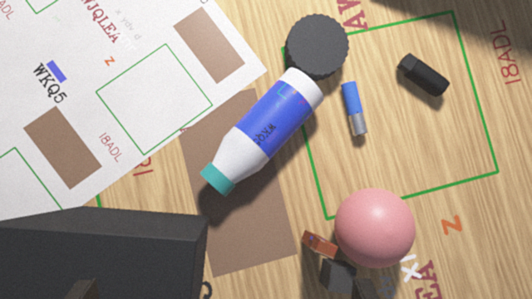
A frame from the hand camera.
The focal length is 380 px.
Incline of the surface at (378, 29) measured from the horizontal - 0°
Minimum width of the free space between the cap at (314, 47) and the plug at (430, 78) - 2.1 in
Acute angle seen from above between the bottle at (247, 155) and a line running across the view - 47°
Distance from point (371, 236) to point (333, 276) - 2.1 in
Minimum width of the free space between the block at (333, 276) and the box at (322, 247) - 0.5 in
